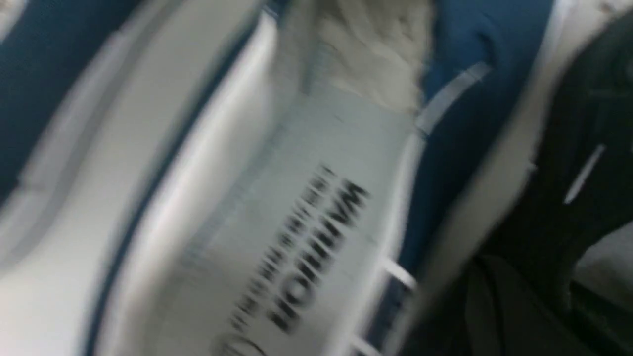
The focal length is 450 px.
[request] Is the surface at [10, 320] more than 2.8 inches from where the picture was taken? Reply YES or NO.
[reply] YES
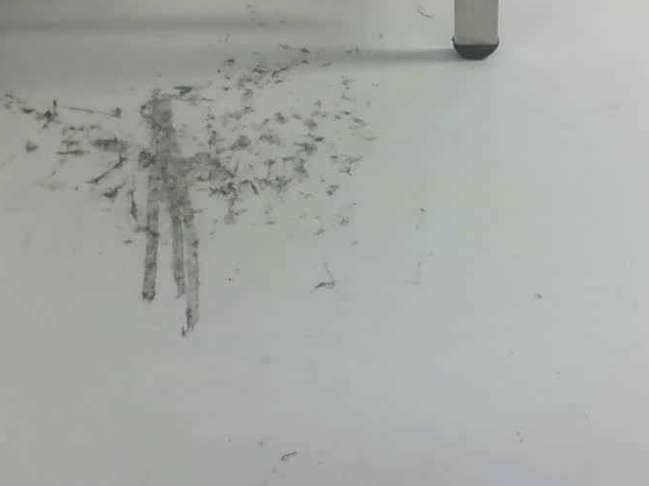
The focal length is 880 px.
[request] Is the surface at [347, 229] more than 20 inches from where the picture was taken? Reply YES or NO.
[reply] NO
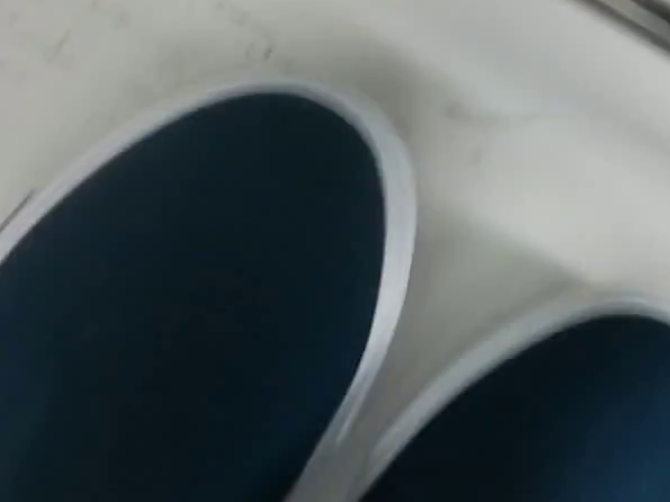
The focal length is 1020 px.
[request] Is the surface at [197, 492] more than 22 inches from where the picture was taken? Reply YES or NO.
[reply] NO
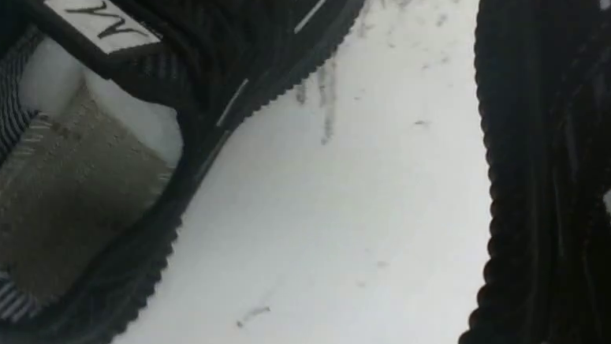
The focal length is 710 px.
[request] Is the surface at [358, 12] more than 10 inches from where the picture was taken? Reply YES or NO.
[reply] YES
